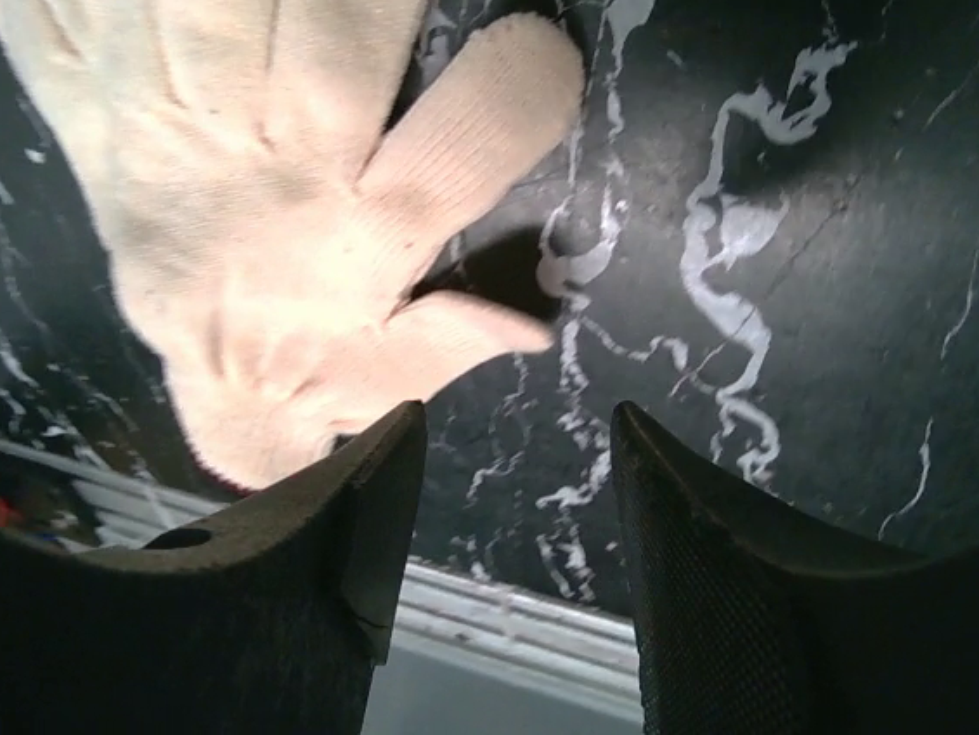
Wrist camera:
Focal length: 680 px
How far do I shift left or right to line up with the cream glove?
Should be 7.3 centimetres left.
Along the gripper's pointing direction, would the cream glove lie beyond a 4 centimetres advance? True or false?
True.
